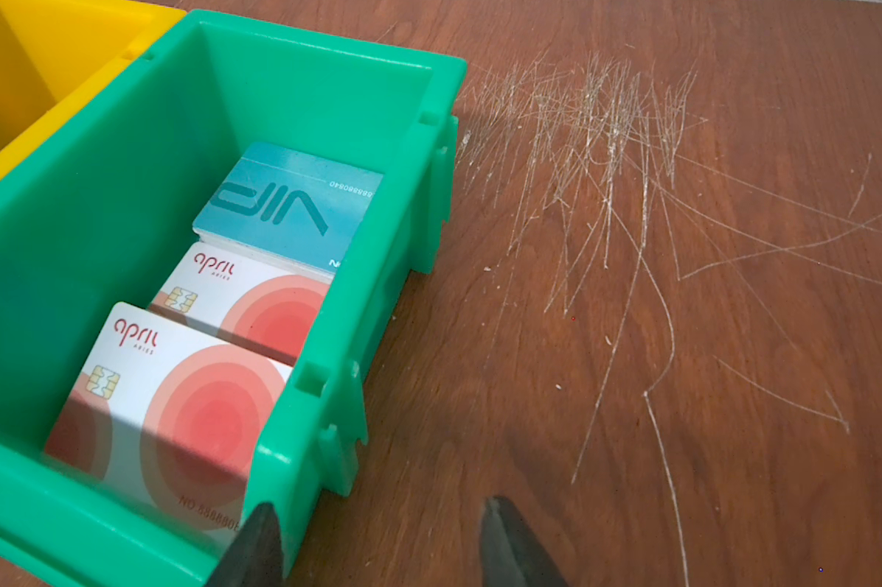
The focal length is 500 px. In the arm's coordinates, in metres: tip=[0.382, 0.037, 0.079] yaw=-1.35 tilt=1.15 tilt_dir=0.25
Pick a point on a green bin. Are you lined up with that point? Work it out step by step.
Green bin: pixel (9, 240)
Spot straight below the gripper: (393, 581)
Error right in the picture ≈ -0.109 m
Error up in the picture ≈ 0.075 m
Picture right, in the arm's axes = (cos(yaw), sin(yaw)) = (cos(-1.35), sin(-1.35)) = (0.219, -0.976)
Picture up, in the arm's axes = (-sin(yaw), cos(yaw)) = (0.976, 0.219)
Move = error right * picture right + error up * picture up = -0.109 * (0.219, -0.976) + 0.075 * (0.976, 0.219) = (0.049, 0.123) m
Goal = tip + move = (0.382, 0.037) + (0.049, 0.123) = (0.431, 0.160) m
Distance to move = sqrt(0.049^2 + 0.123^2) = 0.132 m
Lined up (within 0.02 m)? 0.132 >= 0.02, so no
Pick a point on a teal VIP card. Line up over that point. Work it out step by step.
Teal VIP card: pixel (289, 203)
Spot straight below the gripper: (393, 581)
Error right in the picture ≈ -0.041 m
Error up in the picture ≈ 0.128 m
Picture right, in the arm's axes = (cos(yaw), sin(yaw)) = (cos(-1.35), sin(-1.35)) = (0.219, -0.976)
Picture up, in the arm's axes = (-sin(yaw), cos(yaw)) = (0.976, 0.219)
Move = error right * picture right + error up * picture up = -0.041 * (0.219, -0.976) + 0.128 * (0.976, 0.219) = (0.116, 0.068) m
Goal = tip + move = (0.382, 0.037) + (0.116, 0.068) = (0.498, 0.105) m
Distance to move = sqrt(0.116^2 + 0.068^2) = 0.134 m
Lined up to begin with (within 0.02 m)? 0.134 >= 0.02, so no
